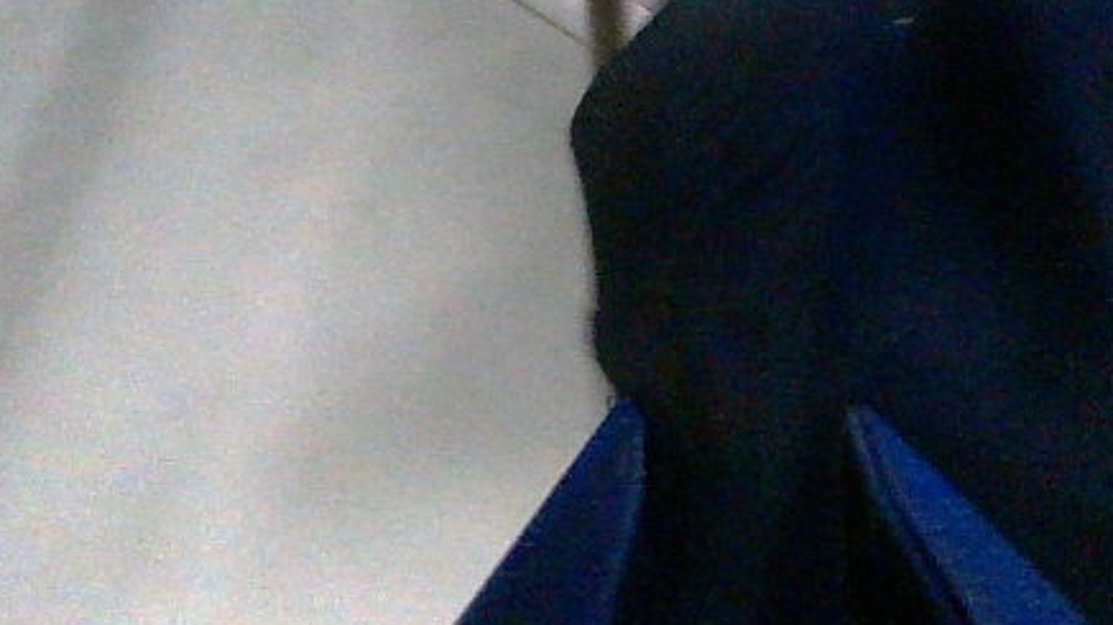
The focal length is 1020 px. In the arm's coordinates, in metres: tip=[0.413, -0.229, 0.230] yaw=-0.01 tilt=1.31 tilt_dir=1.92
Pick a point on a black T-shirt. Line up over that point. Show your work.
Black T-shirt: pixel (1045, 128)
Spot straight below the gripper: (737, 428)
Gap right in the image ≈ 0.022 m
Gap up in the image ≈ 0.045 m
Image right, in the arm's axes = (cos(yaw), sin(yaw)) = (cos(-0.01), sin(-0.01)) = (1.000, -0.010)
Image up, in the arm's axes = (-sin(yaw), cos(yaw)) = (0.010, 1.000)
Move = gap right × image right + gap up × image up = 0.022 × (1.000, -0.010) + 0.045 × (0.010, 1.000) = (0.022, 0.045) m
New position = tip + move = (0.413, -0.229) + (0.022, 0.045) = (0.435, -0.184) m
Length of the move = √(0.022² + 0.045²) = 0.050 m
Lined up to begin with (within 0.02 m)? 0.050 ≥ 0.02, so no
